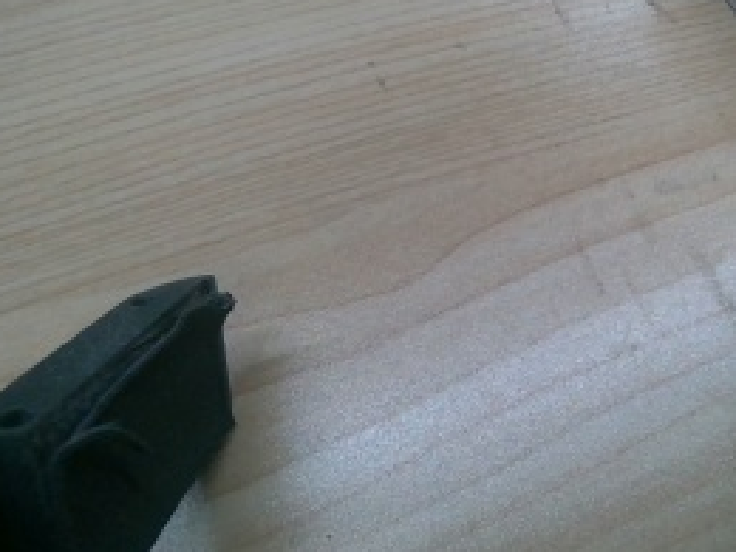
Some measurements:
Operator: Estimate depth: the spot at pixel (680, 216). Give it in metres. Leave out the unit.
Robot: 0.104
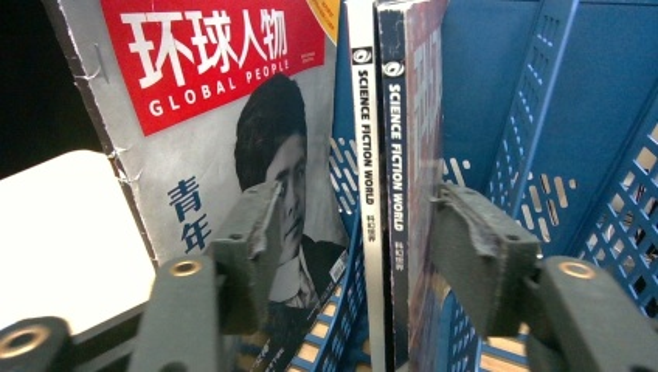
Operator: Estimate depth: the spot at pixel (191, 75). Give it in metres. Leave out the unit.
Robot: 0.147
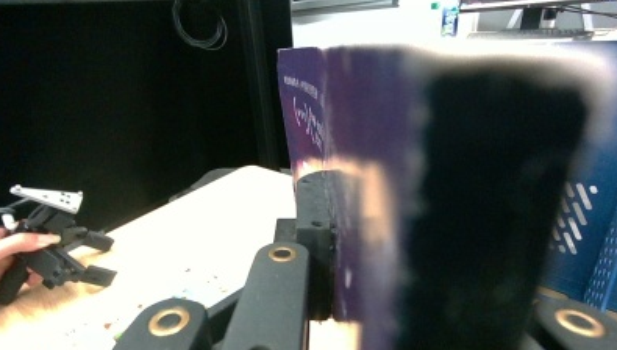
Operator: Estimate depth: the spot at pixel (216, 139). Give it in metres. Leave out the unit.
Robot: 1.851
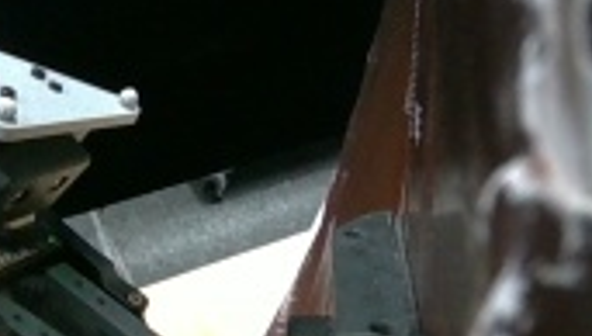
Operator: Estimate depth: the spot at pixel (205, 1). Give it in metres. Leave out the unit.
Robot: 1.338
